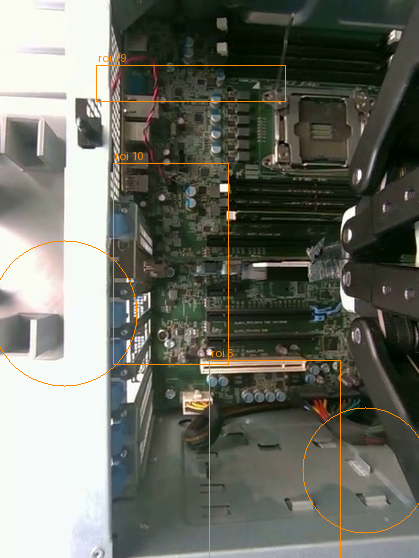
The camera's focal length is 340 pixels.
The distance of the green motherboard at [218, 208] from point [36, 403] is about 22.3 cm.
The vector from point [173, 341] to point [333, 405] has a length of 13.7 cm.
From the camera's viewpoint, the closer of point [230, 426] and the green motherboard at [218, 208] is point [230, 426].
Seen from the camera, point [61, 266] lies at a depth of 29.0 cm.
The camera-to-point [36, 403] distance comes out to 28.6 cm.
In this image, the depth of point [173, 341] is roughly 28.3 cm.
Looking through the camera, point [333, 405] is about 26.9 cm away.
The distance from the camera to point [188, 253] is 28.5 cm.
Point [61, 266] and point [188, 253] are 10.8 cm apart.
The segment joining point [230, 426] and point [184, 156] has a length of 21.2 cm.
